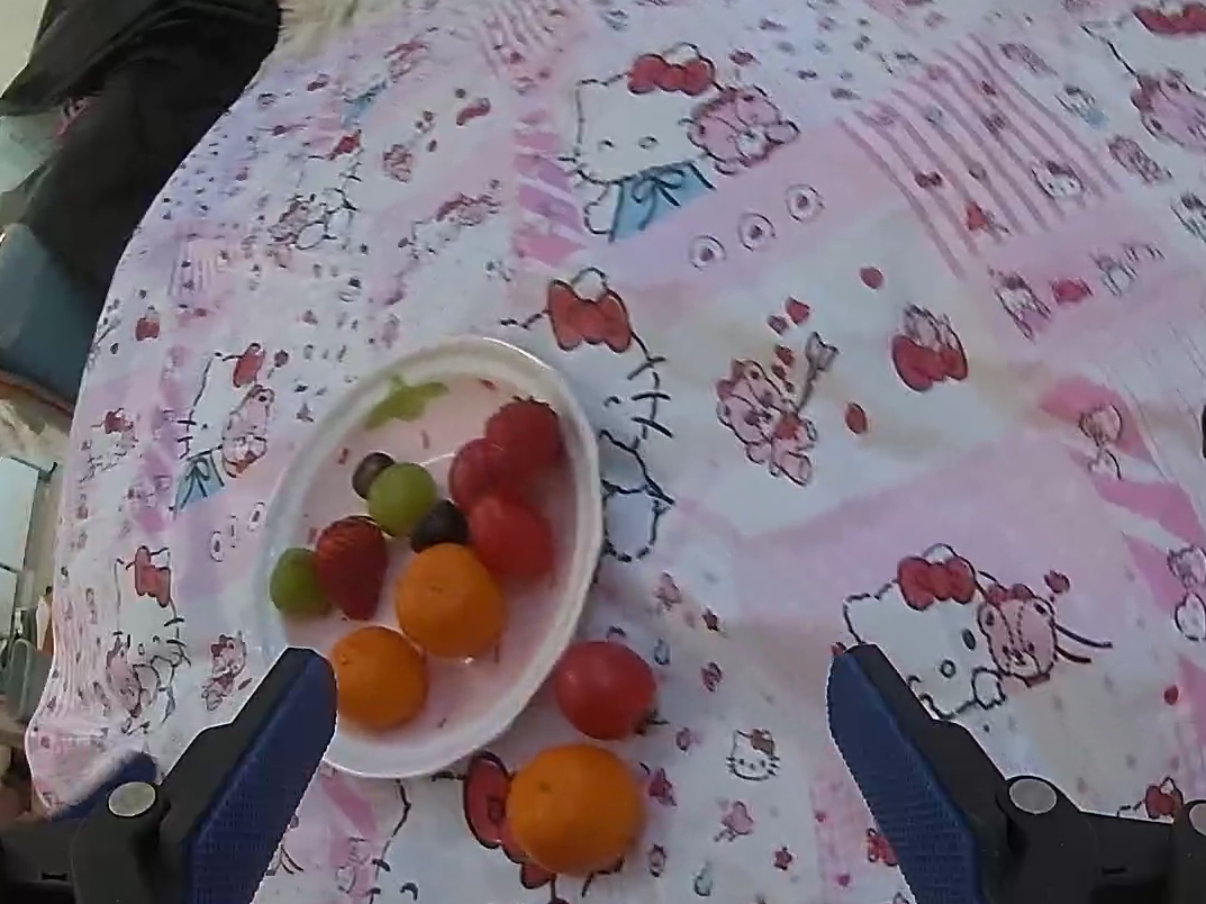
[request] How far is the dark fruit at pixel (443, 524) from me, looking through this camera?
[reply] ~286 millimeters.
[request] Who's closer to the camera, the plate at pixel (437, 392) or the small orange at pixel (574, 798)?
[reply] The small orange.
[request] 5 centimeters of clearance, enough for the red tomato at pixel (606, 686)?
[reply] Yes.
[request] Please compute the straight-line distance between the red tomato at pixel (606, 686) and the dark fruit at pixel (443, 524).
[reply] ~106 millimeters.
